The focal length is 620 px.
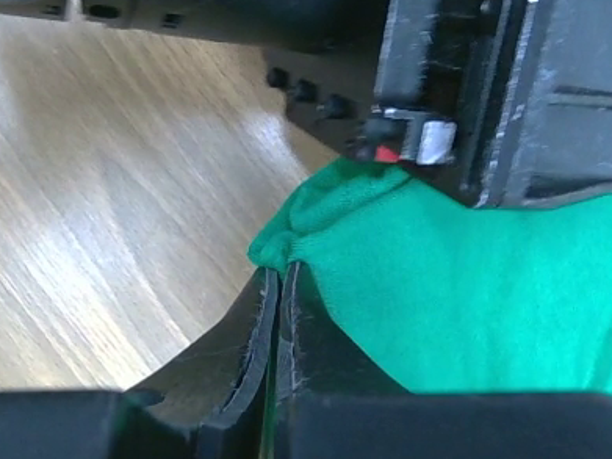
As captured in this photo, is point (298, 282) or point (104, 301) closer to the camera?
point (298, 282)

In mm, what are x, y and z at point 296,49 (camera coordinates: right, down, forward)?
(-2, -40, 136)

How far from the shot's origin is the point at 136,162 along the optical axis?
8.60 inches

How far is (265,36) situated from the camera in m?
0.128

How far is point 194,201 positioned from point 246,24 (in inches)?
4.18

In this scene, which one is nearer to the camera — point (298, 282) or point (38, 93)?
point (298, 282)

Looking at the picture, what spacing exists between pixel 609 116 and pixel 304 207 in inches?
3.58

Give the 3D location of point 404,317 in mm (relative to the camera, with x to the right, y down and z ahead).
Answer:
(33, 29, 206)

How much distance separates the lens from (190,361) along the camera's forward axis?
0.090m

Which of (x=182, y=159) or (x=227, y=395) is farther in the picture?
(x=182, y=159)

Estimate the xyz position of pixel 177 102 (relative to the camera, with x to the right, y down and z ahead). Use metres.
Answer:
(-0.045, -0.045, 0.217)

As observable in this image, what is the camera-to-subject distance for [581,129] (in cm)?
13.9

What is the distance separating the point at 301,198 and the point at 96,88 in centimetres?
8.5

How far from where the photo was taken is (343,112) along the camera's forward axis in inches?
5.42

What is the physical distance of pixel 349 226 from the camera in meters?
0.197

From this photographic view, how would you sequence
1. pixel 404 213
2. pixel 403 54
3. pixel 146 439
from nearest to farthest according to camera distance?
1. pixel 146 439
2. pixel 403 54
3. pixel 404 213

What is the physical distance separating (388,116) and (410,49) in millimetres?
14

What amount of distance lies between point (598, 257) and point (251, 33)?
146mm

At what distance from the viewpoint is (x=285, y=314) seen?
0.359 ft

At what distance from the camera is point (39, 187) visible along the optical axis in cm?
21.8

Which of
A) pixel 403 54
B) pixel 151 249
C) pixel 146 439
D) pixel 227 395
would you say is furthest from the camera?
pixel 151 249

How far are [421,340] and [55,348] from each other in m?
0.130

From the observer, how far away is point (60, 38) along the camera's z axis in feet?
0.699
